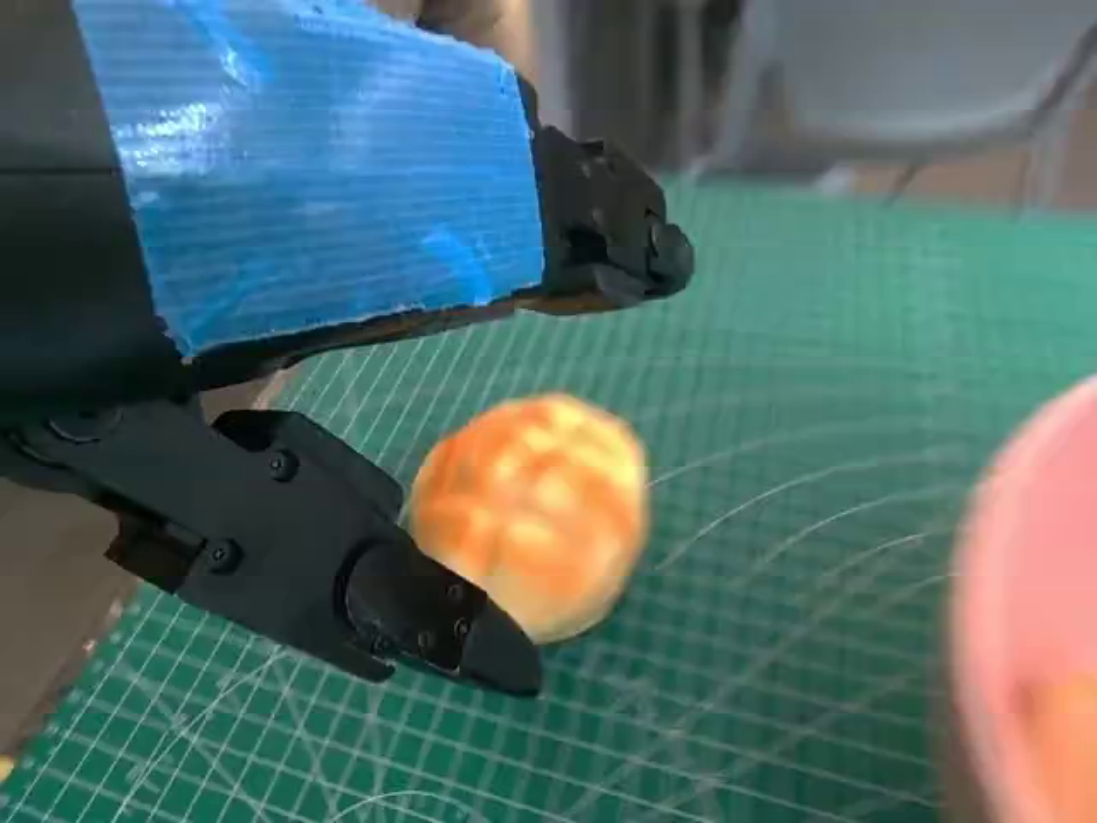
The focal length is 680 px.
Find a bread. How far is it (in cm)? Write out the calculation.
Pixel: (527, 498)
Edge pixels: (457, 432), (630, 573)
Size in the image = √((630 - 457)² + (573 - 432)²) = 223 px
Real size ≈ 6.4 cm
Distance = focal length · real size / size in the image = 680 · 6.4 / 223 = 19.5 cm
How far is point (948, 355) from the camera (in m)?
0.270
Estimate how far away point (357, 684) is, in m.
0.204
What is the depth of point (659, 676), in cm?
20.0
